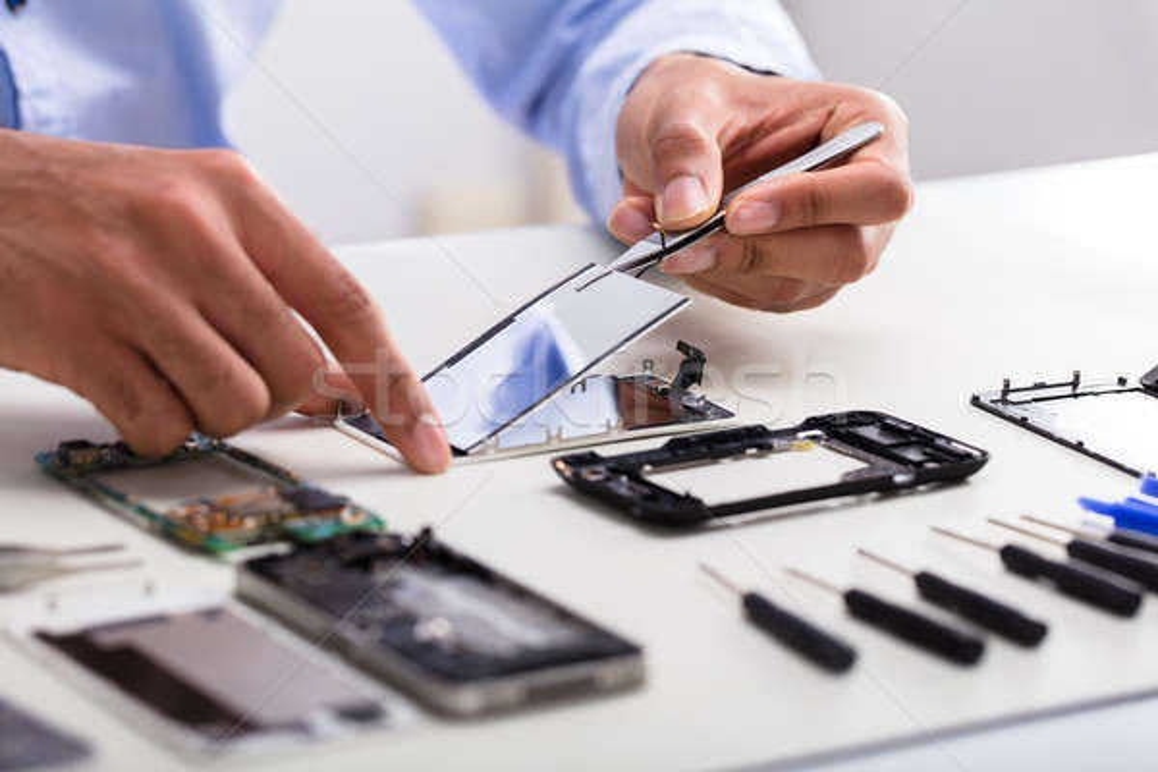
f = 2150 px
> Can you tell how far the screwdriver at pixel (1064, 576) is from the camera? Tell me briefly.
Approximately 518 millimetres.
> What's the depth of the circuit board at pixel (211, 512) in this frame? Tell me briefly.
Somewhere near 539 millimetres.
